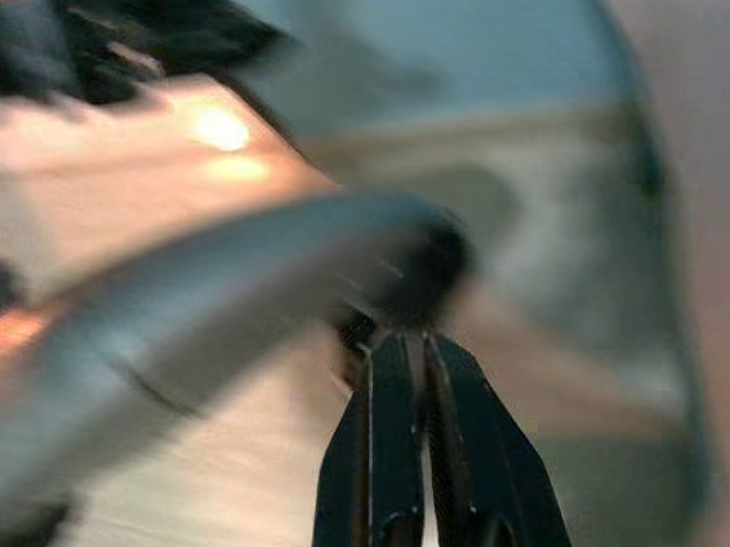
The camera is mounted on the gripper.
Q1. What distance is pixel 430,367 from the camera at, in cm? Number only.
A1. 8.9

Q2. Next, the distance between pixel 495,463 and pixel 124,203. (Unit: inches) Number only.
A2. 34.6

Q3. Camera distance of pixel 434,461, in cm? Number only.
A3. 7.8

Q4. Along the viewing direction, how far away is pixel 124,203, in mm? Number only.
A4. 840

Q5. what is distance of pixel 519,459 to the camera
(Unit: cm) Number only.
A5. 7.2

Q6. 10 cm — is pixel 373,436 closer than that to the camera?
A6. Yes.

